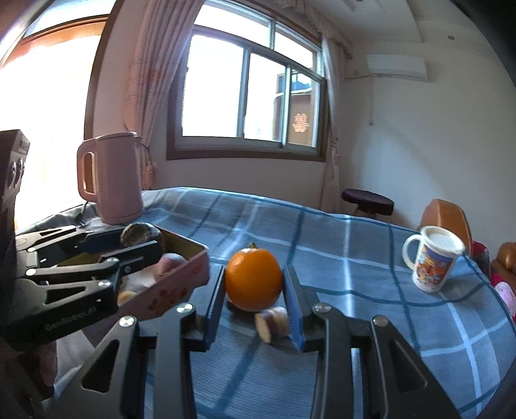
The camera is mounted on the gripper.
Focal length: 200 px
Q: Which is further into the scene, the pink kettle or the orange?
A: the pink kettle
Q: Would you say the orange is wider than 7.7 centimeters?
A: no
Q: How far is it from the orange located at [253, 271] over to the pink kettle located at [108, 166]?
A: 47.5 centimeters
